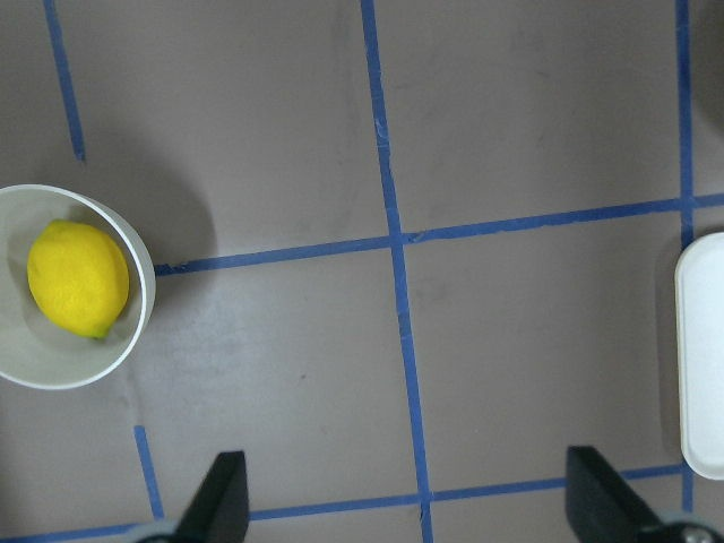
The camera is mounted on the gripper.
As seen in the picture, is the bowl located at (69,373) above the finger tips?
yes
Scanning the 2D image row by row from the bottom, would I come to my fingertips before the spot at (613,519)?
no
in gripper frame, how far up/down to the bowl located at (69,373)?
down by 1.8 in
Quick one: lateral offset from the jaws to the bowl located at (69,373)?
left by 9.3 in
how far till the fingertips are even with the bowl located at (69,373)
9.3 in
